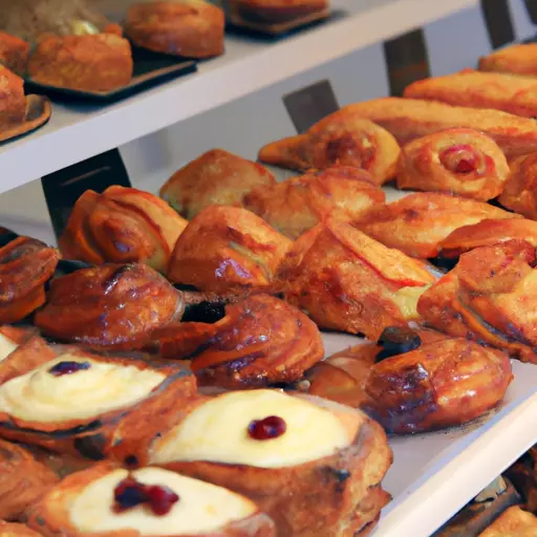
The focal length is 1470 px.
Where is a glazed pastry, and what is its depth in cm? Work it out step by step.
Position in the image: (416, 380)
Opposite edges: (309, 378), (509, 380)
Span in pixels = sqrt((509 - 309)**2 + (380 - 378)**2) = 200 px
Real span ~ 10.7 cm
Depth = focal length * real span / span in pixels = 1470 * 10.7 / 200 = 78.6 cm
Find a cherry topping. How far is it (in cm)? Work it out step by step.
Position in the image: (68, 368)
Opposite edges: (48, 371), (90, 364)
Span in pixels = sqrt((90 - 48)**2 + (371 - 364)**2) = 43 px
Real span ~ 2.2 cm
Depth = focal length * real span / span in pixels = 1470 * 2.2 / 43 = 75.2 cm
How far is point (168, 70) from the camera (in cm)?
100.1
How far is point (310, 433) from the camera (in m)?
0.698
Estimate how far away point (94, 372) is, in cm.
74.5
